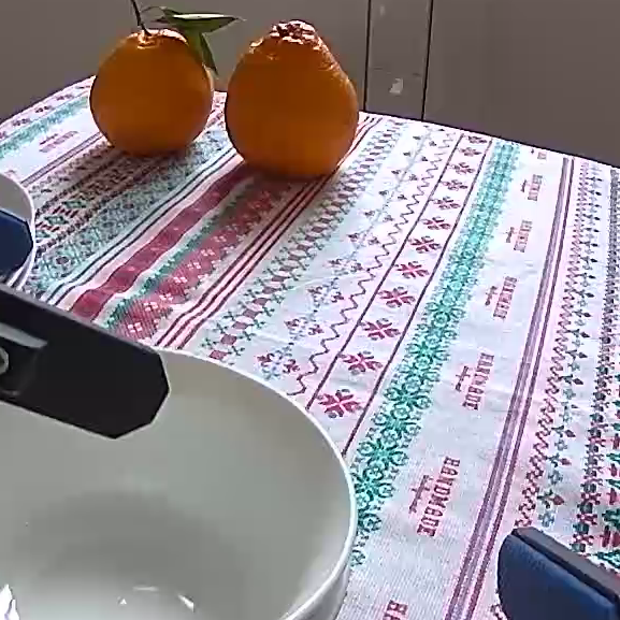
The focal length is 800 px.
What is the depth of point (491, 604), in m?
0.239
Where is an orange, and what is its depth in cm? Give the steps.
Pixel: (291, 113)
Edges: (248, 49), (332, 171)
Size in pixels = sqrt((332 - 248)^2 + (171 - 49)^2) = 148 px
Real size: about 8.9 cm
Depth = focal length * real size / size in pixels = 800 * 8.9 / 148 = 48.1 cm
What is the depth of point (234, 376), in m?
0.221
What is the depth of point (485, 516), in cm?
27.0
